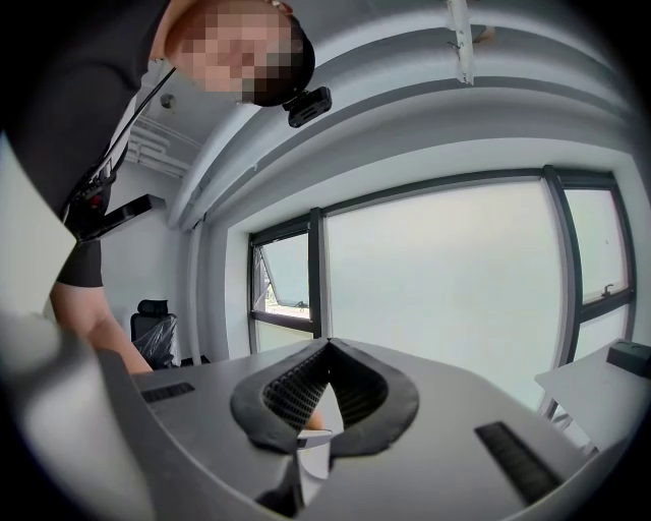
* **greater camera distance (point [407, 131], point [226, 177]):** Point [226, 177].
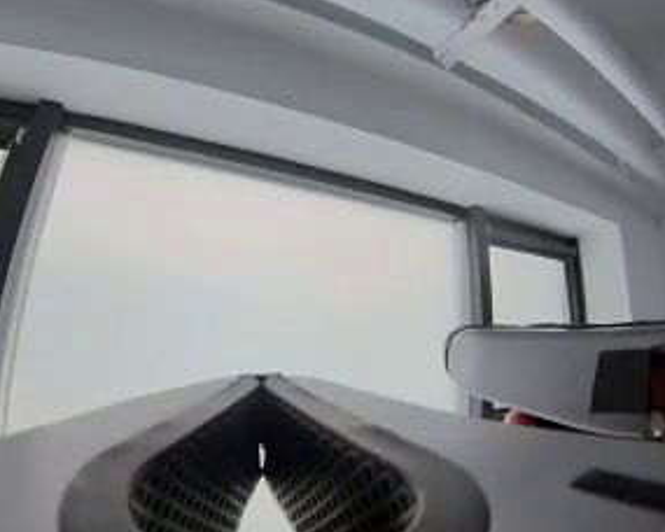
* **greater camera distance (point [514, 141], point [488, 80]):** Point [514, 141].
